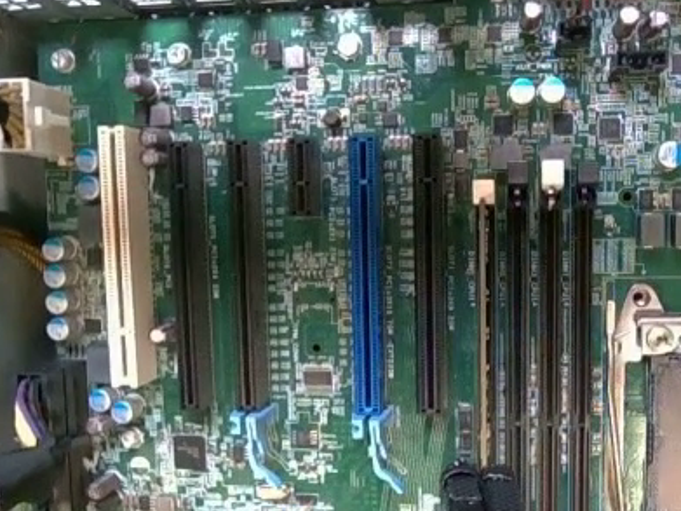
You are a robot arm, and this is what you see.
Input: From this vantage point, how far off is the ram at (486, 318) in cm?
Output: 21.8 cm, roughly.
Input: How far is the surface at (580, 344) away from the ram at (486, 318) in cm?
Output: My estimate is 3.1 cm.
Input: At what distance from the camera does the surface at (284, 278) appear in cm?
Output: Roughly 23.6 cm from the viewpoint.
